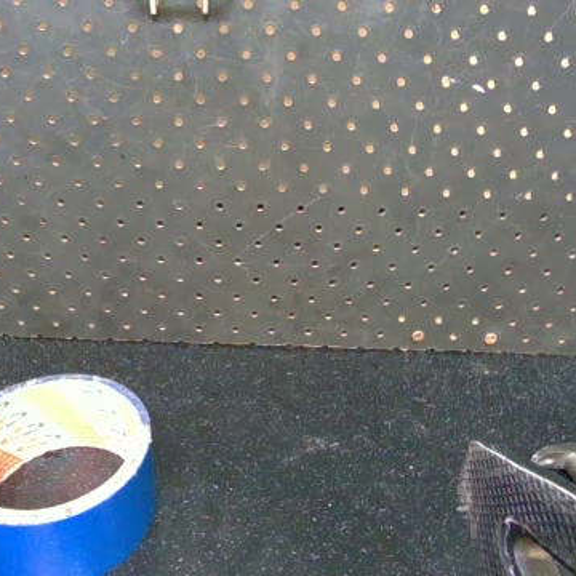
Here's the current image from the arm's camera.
1. Determine whether the gripper is lined up with the pegboard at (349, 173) to a tolerance of 0.04 meters. (Y/N)
N.
2. Is the tape roll positioned less than 0.39 meters from the arm's fingertips? (Y/N)
Y.
3. Along the gripper's pointing direction, how far is the fingertip plane from the pegboard?
0.248 meters forward.
